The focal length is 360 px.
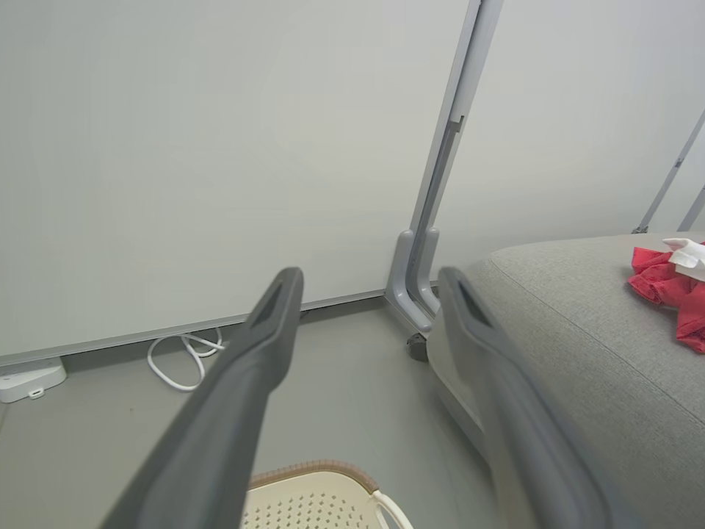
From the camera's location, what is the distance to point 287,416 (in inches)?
25.54

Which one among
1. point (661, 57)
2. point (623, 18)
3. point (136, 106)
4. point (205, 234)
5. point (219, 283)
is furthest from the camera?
point (661, 57)

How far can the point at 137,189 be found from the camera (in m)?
0.535

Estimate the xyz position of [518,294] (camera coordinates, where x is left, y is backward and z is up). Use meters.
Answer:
(-0.231, -0.483, -0.041)

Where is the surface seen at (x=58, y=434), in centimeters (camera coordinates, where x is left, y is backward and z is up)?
(44.3, -56.4, -25.7)

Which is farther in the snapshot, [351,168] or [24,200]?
[351,168]

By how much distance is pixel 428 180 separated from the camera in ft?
2.531

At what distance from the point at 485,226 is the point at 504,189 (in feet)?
0.354

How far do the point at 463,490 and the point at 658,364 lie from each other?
367 millimetres

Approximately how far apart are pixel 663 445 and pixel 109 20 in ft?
2.482

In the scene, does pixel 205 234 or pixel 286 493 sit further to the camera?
pixel 205 234

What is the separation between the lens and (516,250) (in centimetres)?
57.1

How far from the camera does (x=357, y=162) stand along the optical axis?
667 mm

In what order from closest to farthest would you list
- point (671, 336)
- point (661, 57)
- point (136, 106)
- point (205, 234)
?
point (671, 336) → point (136, 106) → point (205, 234) → point (661, 57)

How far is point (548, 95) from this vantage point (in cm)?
77.6

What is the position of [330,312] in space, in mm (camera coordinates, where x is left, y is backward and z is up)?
(52, -906, -119)

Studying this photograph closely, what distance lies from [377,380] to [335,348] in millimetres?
119

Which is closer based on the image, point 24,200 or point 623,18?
point 24,200

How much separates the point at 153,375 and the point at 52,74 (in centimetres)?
49.6

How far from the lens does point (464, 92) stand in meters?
0.686

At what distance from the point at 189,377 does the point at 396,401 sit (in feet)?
1.282

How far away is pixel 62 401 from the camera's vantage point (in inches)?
24.10

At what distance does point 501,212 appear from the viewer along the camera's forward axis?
93.5cm
